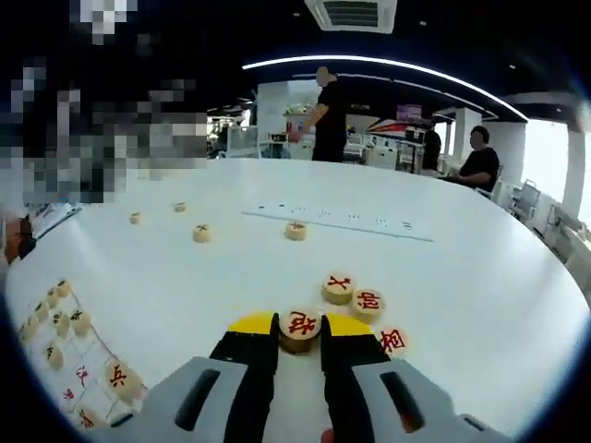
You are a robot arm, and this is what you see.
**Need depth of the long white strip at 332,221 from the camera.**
10.7 in

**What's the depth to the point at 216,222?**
10.5 in

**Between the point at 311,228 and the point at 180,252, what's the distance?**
6.6 in

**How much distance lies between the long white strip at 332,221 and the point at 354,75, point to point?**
208.2 in

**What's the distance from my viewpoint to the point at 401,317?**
4.9 in

